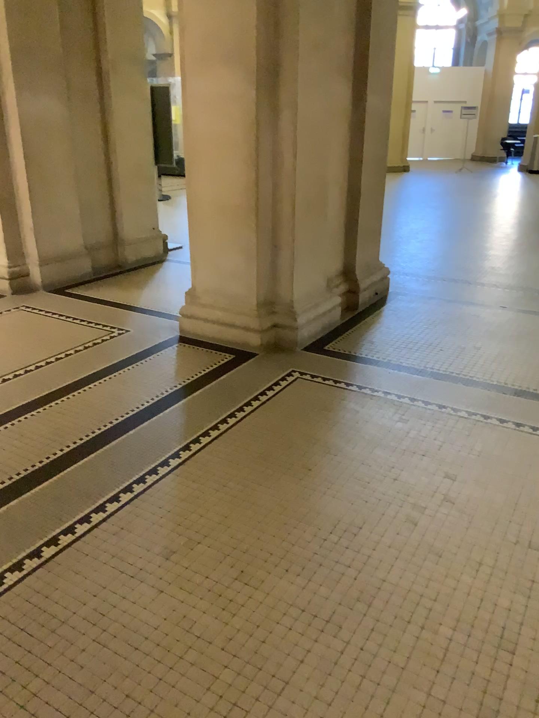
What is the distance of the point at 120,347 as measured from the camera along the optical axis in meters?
4.09

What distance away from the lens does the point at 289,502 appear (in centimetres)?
248

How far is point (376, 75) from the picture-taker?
456cm

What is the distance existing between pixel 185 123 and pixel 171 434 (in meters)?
2.12

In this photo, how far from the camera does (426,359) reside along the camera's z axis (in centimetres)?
394

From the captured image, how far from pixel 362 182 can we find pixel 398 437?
2.31m

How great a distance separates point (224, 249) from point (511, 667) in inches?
118

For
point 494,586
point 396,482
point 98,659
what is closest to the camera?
point 98,659

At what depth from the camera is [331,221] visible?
4.34 m

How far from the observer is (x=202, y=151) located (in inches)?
154

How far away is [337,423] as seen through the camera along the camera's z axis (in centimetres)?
312

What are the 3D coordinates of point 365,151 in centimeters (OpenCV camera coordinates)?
(73, -152, 452)

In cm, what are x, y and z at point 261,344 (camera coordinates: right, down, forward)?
(-5, -4, 409)

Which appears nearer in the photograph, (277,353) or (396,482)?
(396,482)

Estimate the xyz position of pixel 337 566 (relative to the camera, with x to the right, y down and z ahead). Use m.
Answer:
(0.24, 0.77, 2.12)

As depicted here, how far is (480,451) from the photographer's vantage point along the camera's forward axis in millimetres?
2850

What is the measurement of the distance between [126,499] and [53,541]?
34 cm

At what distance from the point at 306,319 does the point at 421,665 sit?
9.20 ft

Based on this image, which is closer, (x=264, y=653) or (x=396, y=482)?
(x=264, y=653)

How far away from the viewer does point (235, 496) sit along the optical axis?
2520mm

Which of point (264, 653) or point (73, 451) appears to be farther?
point (73, 451)

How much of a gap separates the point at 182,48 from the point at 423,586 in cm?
342

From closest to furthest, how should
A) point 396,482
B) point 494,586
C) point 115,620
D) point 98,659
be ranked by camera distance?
1. point 98,659
2. point 115,620
3. point 494,586
4. point 396,482
